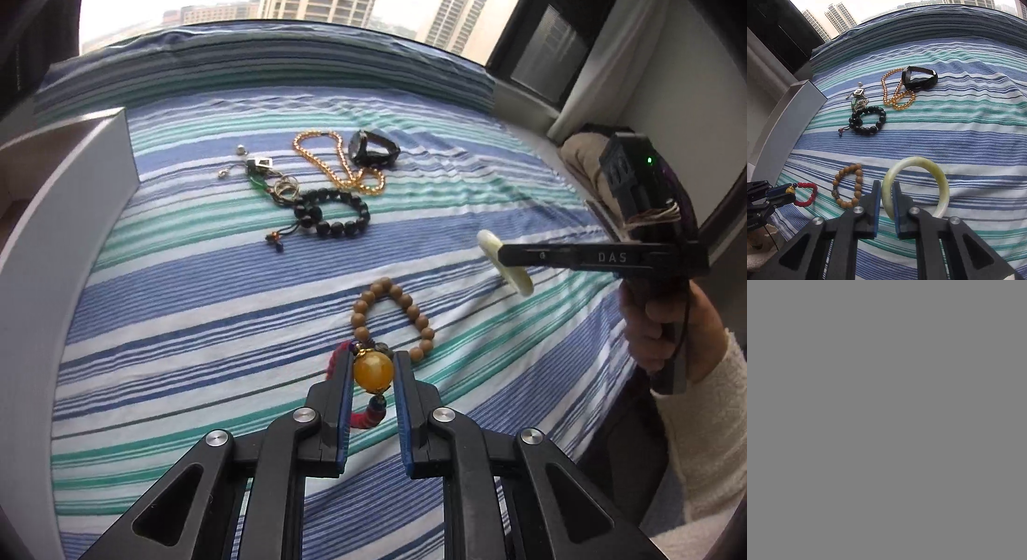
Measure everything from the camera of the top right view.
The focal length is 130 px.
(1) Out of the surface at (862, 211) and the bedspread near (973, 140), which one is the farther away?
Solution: bedspread near (973, 140)
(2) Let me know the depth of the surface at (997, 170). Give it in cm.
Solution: 12.5
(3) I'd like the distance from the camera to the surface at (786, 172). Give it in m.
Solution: 0.310
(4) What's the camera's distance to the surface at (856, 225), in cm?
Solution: 6.6
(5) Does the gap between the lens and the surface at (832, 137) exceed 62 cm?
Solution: no
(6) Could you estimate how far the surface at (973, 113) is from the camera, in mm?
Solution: 179
